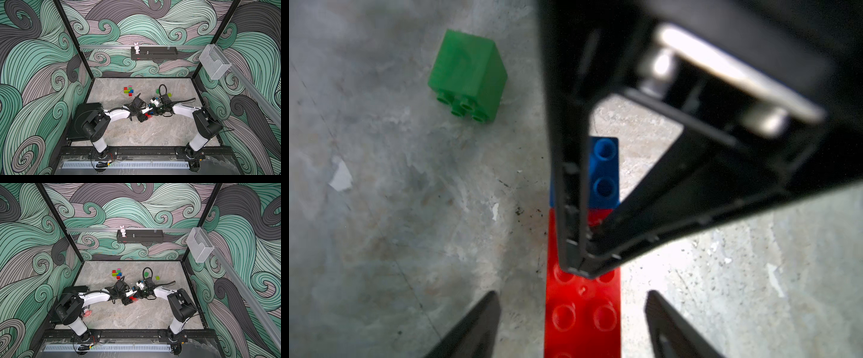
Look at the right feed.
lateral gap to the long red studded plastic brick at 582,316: 0.004m to the right
